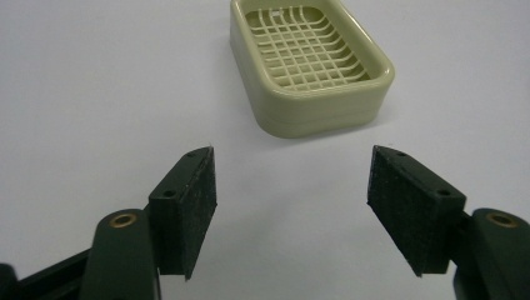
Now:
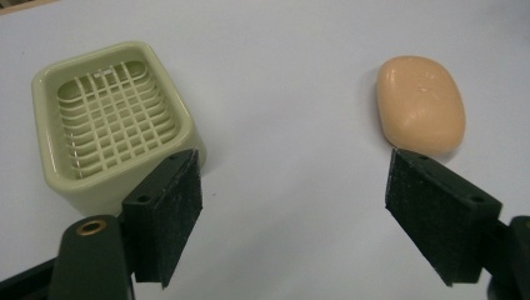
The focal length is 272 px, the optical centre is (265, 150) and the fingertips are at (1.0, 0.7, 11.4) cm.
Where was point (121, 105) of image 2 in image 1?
[303, 43]
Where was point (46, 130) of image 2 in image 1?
[253, 43]
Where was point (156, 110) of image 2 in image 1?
[338, 54]
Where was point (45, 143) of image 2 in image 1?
[254, 51]
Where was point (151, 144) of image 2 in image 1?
[338, 81]
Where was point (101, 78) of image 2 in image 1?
[279, 16]
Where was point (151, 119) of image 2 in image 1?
[334, 61]
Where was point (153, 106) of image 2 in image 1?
[333, 50]
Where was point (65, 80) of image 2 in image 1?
[251, 9]
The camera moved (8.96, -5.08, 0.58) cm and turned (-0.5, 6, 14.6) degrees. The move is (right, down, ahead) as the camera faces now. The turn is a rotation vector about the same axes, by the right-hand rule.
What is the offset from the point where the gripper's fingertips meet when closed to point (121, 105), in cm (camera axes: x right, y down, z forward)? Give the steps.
Match in image 1: (303, 43)
Lens distortion: small
Corrected for the turn = (303, 43) rotated by (0.5, -6, -14.6) degrees = (246, 38)
Shift in x = 246 - 121 = 125 px
Pixels from centre = 246 - 265 = -19 px
Depth = (focal length * move right - pixels from centre * move ahead) / shift = (272 * 8.96 - (-19) * 0.58) / 125 = (2437.12 - (-11.02)) / 125 = 2448.14 / 125 = 19.6 cm
Right of the camera = (x - centre x) * depth / focal length = (121 - 265) * 19.6 / 272 = -10.4 cm
Down from the camera = (y - centre y) * depth / focal length = (105 - 150) * 19.6 / 272 = -3.2 cm
Offset = (right, down, depth) - fingertips = (-10.4, -3.2, 19.6) - (1.0, 0.7, 11.4) = (-11.4, -3.9, 8.2) cm
Would the fingertips close on that exact spot? no
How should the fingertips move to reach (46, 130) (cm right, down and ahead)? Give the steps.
Match in image 1: (253, 43)
Lens distortion: small
Corrected for the turn = (253, 43) rotated by (0.5, -6, -14.6) degrees = (197, 49)
Shift in x = 197 - 46 = 151 px
Pixels from centre = 197 - 265 = -68 px
Depth = (focal length * move right - pixels from centre * move ahead) / shift = (272 * 8.96 - (-68) * 0.58) / 151 = (2437.12 - (-39.44)) / 151 = 2476.56 / 151 = 16.4 cm
Right of the camera = (x - centre x) * depth / focal length = (46 - 265) * 16.4 / 272 = -13.2 cm
Down from the camera = (y - centre y) * depth / focal length = (130 - 150) * 16.4 / 272 = -1.2 cm
Offset = (right, down, depth) - fingertips = (-13.2, -1.2, 16.4) - (1.0, 0.7, 11.4) = (-14.2, -1.9, 5.0) cm
Would the fingertips close on that exact spot? no
